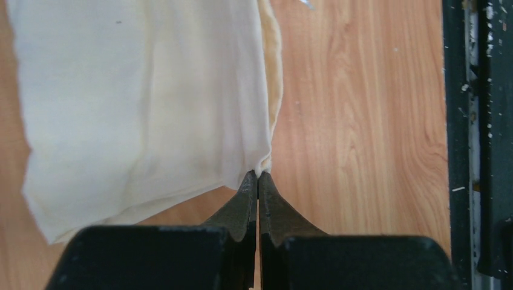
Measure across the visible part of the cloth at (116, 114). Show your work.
Real size ≈ 17.4 cm
Edges: (23, 122), (281, 101)
Apparent size = √((281 − 23)² + (122 − 101)²) = 259 px
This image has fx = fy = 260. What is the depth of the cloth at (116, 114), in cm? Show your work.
Depth = focal length × real size / apparent size = 260 × 17.4 / 259 = 17.5 cm
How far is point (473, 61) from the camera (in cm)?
20.8
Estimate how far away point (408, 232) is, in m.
0.223
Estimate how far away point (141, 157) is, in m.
0.183
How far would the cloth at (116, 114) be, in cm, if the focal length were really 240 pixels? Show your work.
Depth = focal length × real size / apparent size = 240 × 17.4 / 259 = 16.1 cm
